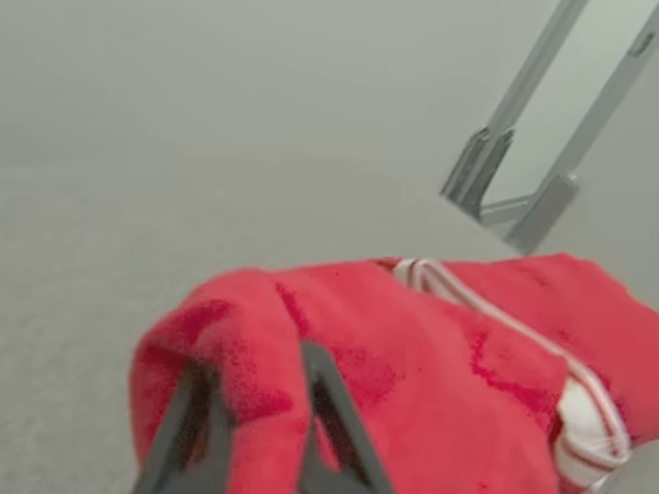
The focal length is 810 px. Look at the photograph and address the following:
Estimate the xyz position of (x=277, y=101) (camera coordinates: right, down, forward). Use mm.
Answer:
(-59, -161, 909)

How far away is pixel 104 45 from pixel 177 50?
78 millimetres

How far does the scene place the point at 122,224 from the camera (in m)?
0.40

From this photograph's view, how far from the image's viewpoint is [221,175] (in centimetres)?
50.4

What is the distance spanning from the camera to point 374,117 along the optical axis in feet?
3.39

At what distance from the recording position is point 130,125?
80.2cm

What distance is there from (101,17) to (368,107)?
0.40 meters

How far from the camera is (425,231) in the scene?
57.1 cm

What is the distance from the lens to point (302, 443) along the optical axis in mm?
82

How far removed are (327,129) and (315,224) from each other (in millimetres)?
512

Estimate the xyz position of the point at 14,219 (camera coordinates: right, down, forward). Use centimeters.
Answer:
(-14.5, -1.2, 36.7)

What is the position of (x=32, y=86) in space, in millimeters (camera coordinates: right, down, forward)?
(-261, -140, 701)

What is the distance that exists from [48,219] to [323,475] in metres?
0.33

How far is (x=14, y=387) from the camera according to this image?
28.0 centimetres

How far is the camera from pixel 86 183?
0.42 meters

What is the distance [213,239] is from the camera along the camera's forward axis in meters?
0.42
